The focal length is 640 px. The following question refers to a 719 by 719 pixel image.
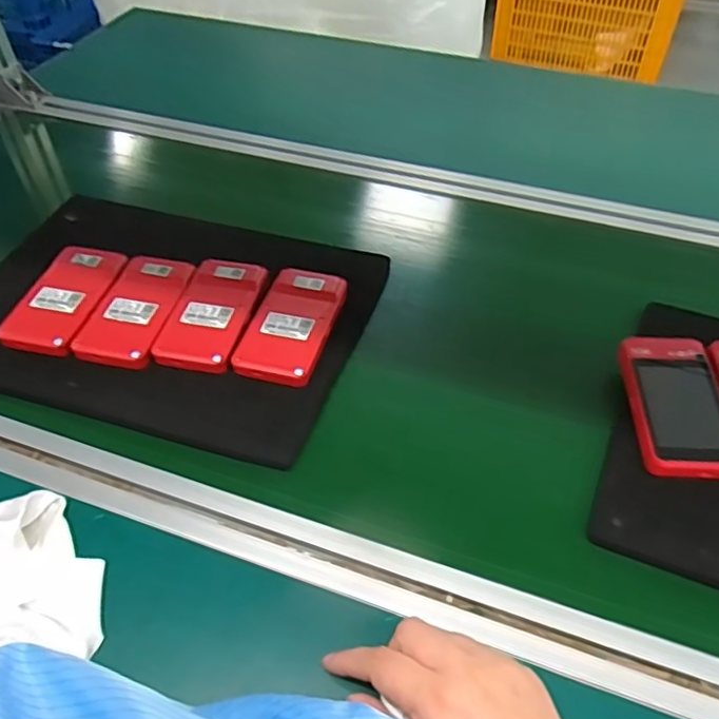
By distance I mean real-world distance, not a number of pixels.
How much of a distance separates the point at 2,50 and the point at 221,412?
2.170 feet

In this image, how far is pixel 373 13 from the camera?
141.1cm

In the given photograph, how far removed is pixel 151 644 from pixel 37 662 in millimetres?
100

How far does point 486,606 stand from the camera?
1.280ft

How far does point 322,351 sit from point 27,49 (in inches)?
87.18

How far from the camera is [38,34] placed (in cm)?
221.8

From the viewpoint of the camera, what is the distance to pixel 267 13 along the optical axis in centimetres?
139.7

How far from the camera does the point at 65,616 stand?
0.377 meters

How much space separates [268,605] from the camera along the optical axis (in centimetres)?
40.9

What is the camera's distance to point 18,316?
0.543 m

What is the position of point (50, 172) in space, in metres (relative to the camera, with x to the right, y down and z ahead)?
(-0.458, -0.273, 0.983)

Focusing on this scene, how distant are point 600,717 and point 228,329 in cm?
37.8

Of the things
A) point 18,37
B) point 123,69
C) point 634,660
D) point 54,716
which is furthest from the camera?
point 18,37

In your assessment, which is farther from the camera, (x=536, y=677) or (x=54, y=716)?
(x=536, y=677)

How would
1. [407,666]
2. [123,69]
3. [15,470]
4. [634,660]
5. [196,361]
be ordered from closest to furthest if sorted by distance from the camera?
[407,666]
[634,660]
[15,470]
[196,361]
[123,69]

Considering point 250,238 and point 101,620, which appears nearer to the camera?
point 101,620

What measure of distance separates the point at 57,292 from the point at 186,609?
1.023ft

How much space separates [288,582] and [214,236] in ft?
1.167

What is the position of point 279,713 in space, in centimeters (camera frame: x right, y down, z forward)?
(-3.8, 17.1, 29.6)

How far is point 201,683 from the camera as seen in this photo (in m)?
0.389

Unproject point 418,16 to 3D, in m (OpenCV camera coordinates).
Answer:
(0.125, -0.724, 1.424)

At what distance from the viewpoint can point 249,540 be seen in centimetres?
42.2

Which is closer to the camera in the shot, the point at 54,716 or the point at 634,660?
the point at 54,716
